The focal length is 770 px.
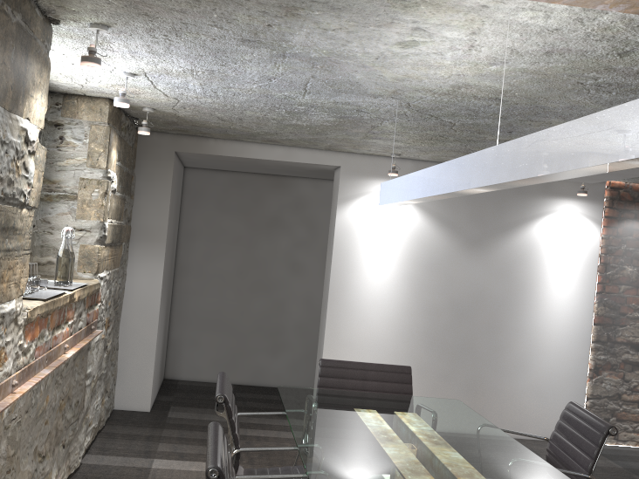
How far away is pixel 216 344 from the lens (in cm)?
733

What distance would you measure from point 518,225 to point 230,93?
3105 millimetres

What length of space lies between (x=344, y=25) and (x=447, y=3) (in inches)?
17.3

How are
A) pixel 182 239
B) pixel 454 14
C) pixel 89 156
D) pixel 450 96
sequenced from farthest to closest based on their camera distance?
pixel 182 239
pixel 89 156
pixel 450 96
pixel 454 14

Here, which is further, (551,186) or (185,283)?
(185,283)

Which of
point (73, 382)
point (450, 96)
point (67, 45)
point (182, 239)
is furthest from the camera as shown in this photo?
point (182, 239)

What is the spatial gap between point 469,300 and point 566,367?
98 centimetres

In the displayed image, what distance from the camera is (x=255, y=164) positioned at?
21.3ft

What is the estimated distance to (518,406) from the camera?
627cm

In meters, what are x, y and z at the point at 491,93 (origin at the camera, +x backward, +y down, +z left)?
(-3.45, -0.65, -0.76)

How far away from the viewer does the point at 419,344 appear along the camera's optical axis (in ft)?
20.2

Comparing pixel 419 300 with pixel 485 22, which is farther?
pixel 419 300

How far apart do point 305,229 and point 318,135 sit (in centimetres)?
220

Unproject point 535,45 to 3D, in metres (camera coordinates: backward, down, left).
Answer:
(-2.63, -0.65, -0.73)

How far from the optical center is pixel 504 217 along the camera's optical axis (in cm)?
625

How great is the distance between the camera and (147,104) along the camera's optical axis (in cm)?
464

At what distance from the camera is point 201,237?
24.0ft

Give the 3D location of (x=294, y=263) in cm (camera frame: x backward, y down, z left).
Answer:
(-741, 23, 24)

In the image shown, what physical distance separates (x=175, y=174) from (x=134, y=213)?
0.56 metres

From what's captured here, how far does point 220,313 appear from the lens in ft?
24.1

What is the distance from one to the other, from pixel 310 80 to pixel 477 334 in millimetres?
3348

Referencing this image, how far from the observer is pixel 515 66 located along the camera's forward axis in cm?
293

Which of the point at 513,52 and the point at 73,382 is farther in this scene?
the point at 73,382
